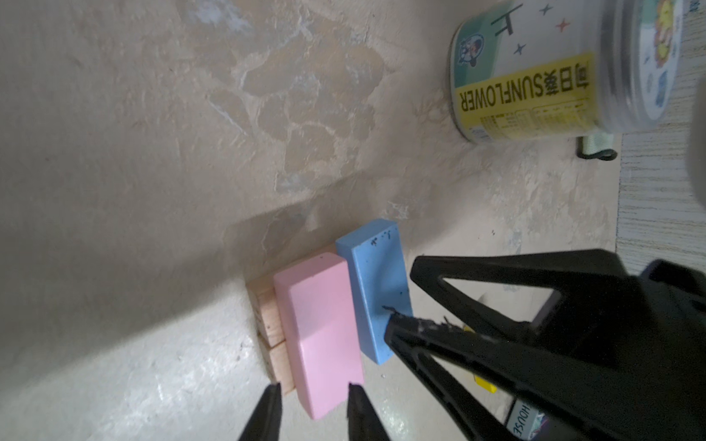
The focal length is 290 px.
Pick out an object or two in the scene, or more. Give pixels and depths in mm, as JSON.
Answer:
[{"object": "pink block", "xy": [316, 336], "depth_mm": 118}]

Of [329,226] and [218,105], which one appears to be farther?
[329,226]

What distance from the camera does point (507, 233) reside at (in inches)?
10.88

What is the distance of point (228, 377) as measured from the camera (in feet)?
0.414

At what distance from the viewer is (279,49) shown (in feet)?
0.401

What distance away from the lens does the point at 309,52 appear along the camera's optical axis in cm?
13.1

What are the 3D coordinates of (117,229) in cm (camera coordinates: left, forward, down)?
(8.5, 9.2, 0.3)

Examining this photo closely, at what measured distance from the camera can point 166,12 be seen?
9.4cm

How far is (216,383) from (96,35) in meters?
0.134

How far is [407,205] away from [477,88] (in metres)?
0.080

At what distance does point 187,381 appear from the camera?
11.5 centimetres

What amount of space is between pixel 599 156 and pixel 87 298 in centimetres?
47.5

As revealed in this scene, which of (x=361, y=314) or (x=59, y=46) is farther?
(x=361, y=314)

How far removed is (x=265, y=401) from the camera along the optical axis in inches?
3.12

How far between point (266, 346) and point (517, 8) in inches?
8.33

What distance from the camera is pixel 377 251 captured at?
0.134 meters

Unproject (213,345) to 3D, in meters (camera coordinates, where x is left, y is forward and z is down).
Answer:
(0.062, 0.120, 0.051)

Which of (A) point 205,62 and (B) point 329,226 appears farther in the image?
(B) point 329,226
